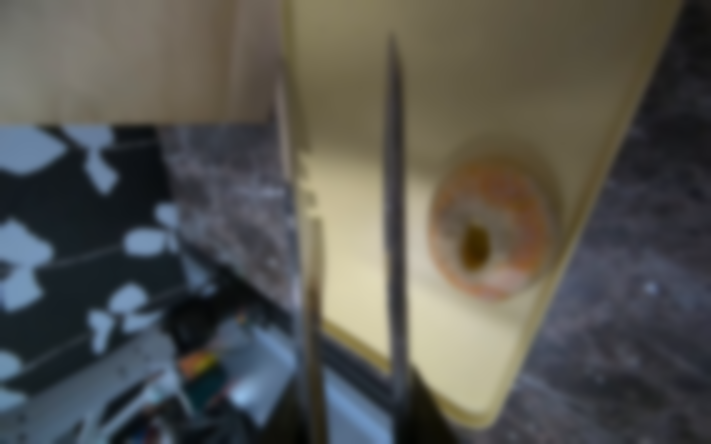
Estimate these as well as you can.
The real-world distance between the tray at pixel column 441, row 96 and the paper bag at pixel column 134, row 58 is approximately 9.5 in.
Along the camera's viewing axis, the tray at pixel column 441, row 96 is 7.6 in out.
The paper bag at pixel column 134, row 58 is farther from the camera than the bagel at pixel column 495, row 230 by 1.1 in.
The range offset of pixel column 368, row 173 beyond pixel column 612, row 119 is 4.2 in.
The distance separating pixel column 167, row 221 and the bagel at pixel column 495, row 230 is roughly 30.7 in.
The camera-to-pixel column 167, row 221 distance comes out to 26.5 in.
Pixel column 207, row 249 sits 22.9 in from the camera.
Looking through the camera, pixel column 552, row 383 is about 8.3 in away.
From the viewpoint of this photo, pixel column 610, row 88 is 5.5 in away.
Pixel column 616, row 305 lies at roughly 6.7 in from the camera.
